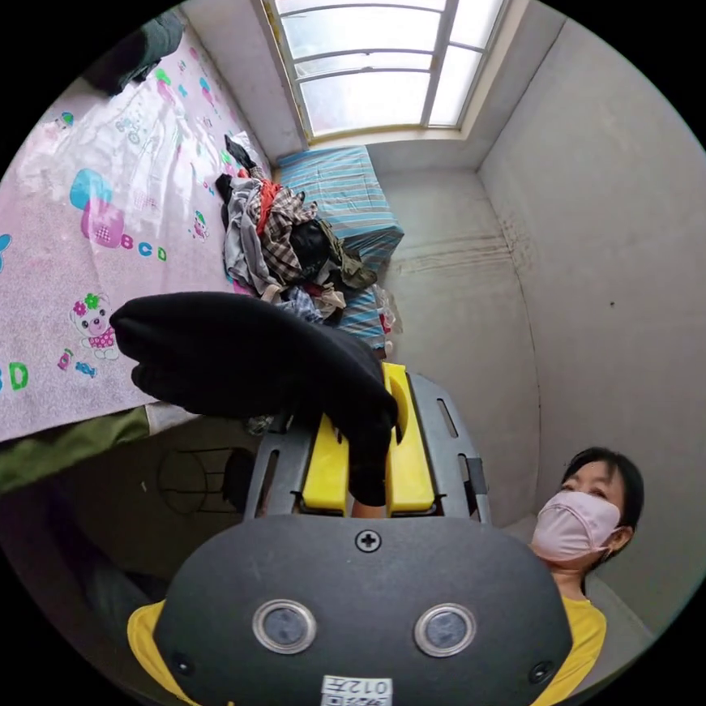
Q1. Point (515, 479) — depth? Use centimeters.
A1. 242.5 centimeters

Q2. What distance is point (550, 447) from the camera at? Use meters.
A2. 2.145 meters

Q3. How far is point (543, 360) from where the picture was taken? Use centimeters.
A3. 223.6 centimeters

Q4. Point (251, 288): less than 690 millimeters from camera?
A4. No

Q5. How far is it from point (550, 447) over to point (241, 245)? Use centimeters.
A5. 378.3 centimeters

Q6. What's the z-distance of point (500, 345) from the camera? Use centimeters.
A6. 244.4 centimeters

